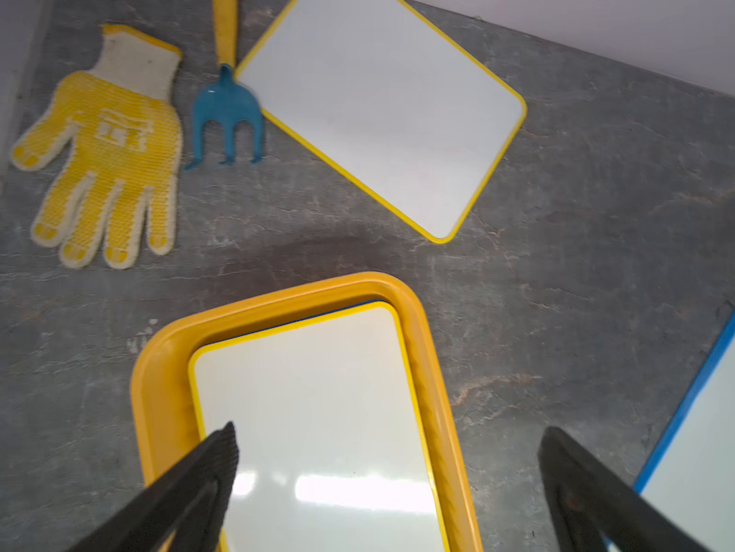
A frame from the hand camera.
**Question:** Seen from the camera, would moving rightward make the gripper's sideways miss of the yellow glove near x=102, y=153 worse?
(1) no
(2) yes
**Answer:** 2

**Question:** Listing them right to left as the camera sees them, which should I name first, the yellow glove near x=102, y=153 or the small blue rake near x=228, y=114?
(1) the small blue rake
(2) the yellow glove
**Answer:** 1

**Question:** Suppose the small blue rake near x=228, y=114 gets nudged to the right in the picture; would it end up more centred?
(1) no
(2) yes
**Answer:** 2

